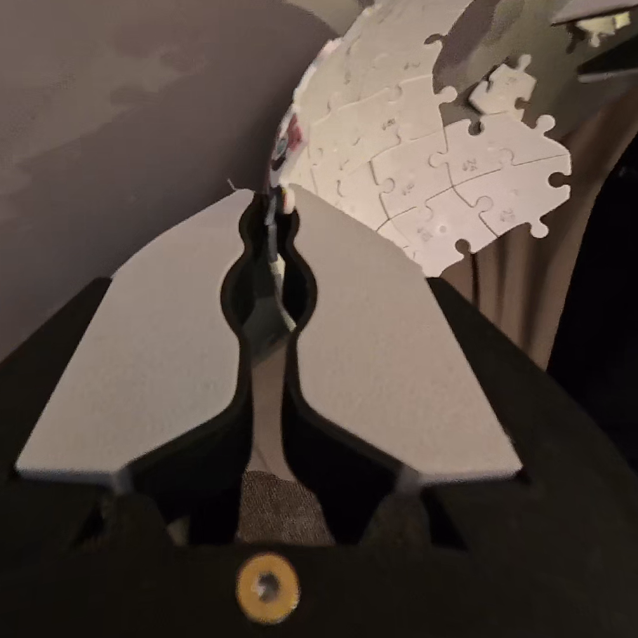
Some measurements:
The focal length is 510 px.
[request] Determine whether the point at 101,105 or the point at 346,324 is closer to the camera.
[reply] the point at 346,324
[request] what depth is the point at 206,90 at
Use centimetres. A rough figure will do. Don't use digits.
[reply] thirteen centimetres
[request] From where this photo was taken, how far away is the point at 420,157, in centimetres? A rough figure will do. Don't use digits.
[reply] nineteen centimetres
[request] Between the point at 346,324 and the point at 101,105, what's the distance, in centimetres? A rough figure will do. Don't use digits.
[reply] nine centimetres
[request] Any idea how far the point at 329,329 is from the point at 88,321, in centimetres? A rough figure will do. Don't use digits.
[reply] four centimetres
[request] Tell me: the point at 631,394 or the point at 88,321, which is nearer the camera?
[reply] the point at 88,321
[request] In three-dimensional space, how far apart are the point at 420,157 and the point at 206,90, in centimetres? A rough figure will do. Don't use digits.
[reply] nine centimetres
